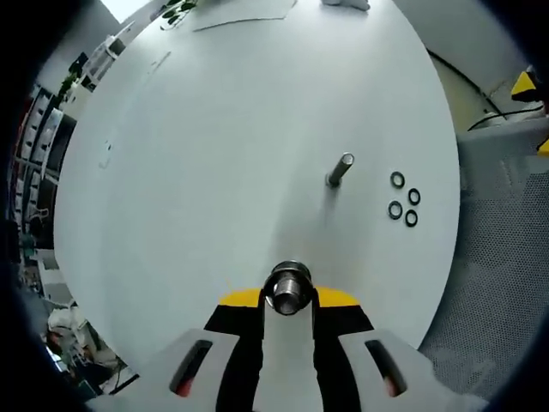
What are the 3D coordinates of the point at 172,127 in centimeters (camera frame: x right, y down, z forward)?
(-15.8, -11.3, 20.1)

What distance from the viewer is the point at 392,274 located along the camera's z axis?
0.530 ft

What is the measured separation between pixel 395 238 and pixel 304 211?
101 millimetres

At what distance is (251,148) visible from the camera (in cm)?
18.7

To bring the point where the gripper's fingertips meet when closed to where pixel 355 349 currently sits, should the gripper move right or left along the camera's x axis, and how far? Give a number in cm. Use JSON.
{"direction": "right", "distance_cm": 2.8}

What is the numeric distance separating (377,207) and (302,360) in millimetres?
196

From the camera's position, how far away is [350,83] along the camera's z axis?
0.615 feet

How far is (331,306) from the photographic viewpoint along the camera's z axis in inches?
3.09

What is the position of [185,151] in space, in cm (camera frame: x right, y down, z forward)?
(-12.4, -7.1, 19.4)

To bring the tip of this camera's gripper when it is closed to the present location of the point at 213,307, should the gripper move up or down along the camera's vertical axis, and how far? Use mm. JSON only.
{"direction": "down", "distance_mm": 62}

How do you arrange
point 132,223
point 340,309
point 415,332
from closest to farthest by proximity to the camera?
point 340,309 → point 415,332 → point 132,223

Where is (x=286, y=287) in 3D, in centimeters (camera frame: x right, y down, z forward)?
(0.1, 5.1, 11.2)

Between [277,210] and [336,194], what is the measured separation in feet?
0.199

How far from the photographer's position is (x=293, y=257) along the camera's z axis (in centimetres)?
17.2

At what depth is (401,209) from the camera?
16.6 cm

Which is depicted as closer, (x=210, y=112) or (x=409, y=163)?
(x=409, y=163)

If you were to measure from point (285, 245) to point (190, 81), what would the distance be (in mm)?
288

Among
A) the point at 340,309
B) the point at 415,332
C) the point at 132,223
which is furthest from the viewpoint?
the point at 132,223

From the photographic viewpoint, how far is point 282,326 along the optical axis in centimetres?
16.5

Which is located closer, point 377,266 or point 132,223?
point 377,266

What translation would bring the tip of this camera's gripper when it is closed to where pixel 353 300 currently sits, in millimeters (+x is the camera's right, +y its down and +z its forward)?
(38, -2, -42)

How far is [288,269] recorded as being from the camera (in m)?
0.130

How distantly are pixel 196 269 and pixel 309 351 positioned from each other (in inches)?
6.28

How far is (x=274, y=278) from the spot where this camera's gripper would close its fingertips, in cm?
0.7

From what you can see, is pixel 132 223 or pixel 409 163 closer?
pixel 409 163

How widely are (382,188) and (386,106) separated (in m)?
0.115

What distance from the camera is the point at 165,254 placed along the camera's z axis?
18.3 cm
